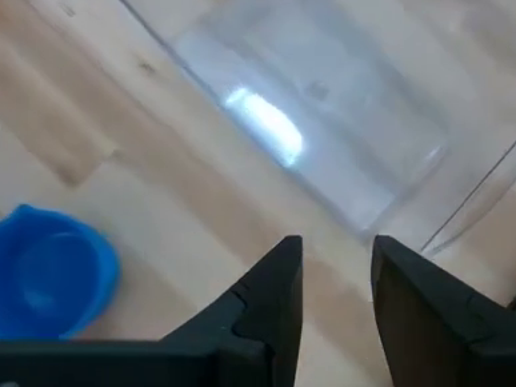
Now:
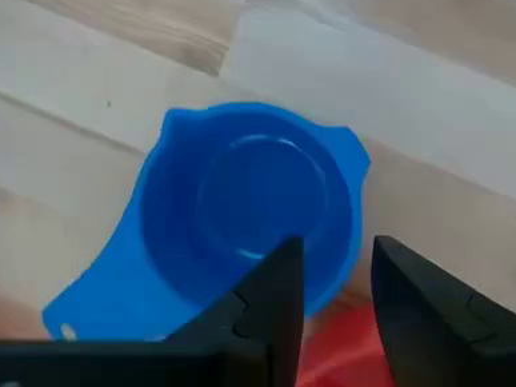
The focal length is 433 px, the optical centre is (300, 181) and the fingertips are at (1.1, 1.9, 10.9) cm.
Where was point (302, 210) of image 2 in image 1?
[74, 283]
